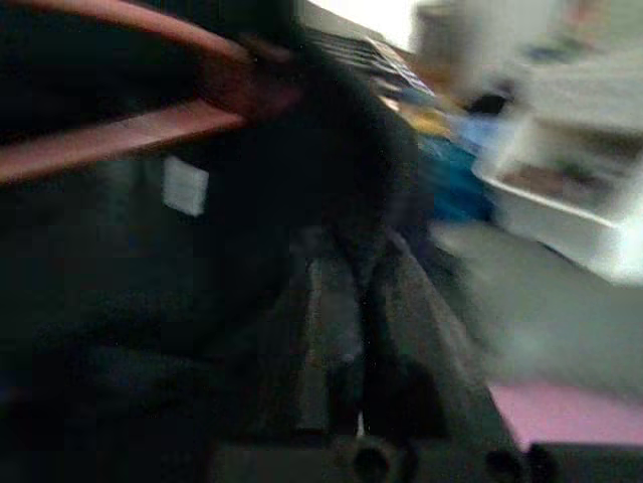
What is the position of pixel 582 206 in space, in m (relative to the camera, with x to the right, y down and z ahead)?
(0.532, -0.060, 0.825)

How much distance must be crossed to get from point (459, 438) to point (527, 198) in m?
0.919

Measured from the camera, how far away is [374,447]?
2.45 inches

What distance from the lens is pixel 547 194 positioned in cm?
86.4

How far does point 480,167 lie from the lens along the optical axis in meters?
0.996

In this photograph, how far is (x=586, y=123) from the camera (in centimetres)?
83.9

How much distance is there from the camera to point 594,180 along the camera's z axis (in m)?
0.868

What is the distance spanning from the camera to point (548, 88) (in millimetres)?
888

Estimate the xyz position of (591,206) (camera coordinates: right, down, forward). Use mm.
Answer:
(548, -60, 822)

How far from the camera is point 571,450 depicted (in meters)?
0.063

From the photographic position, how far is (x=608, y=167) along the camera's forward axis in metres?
0.914

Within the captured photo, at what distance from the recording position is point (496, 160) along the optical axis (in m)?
0.951

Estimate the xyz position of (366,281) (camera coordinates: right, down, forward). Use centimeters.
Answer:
(0.8, 0.8, 7.4)
